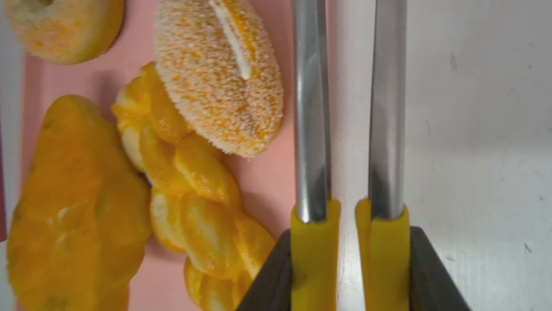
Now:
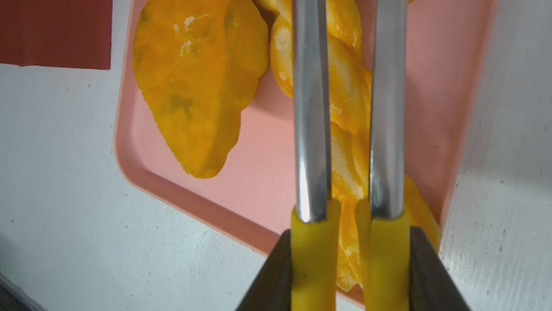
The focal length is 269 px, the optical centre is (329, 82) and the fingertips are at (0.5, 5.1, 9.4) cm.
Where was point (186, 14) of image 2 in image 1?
[60, 206]
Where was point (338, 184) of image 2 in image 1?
out of view
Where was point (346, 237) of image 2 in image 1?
out of view
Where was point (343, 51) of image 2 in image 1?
[209, 211]
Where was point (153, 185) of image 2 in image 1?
out of view
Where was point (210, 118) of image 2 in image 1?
out of view
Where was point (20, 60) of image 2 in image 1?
out of view
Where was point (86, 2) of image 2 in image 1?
out of view
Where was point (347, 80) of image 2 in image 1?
[214, 239]
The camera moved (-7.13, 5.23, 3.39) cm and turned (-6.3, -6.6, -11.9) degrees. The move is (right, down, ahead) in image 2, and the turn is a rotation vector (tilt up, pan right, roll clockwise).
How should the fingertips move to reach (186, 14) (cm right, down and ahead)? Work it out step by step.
Same point in image 1: (60, 206)
Lens distortion: small, but non-square pixels can throw off triangulation
Depth ≈ 14.8 cm
Right of the camera ≈ -7.9 cm
Down from the camera ≈ -3.5 cm
Offset = (right, down, depth) − fingertips = (-7.9, -3.5, 14.8) − (0.5, 5.1, 9.4) = (-8.4, -8.6, 5.4) cm
Between the fingers? no
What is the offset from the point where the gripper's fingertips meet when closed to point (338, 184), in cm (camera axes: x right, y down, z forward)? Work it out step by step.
Same point in image 1: out of view, so can't triangulate
Depth ≈ 13.9 cm
Right of the camera ≈ 0.5 cm
Down from the camera ≈ 4.9 cm
Offset = (right, down, depth) − fingertips = (0.5, 4.9, 13.9) − (0.5, 5.1, 9.4) = (0.0, -0.2, 4.5) cm
Between the fingers? no
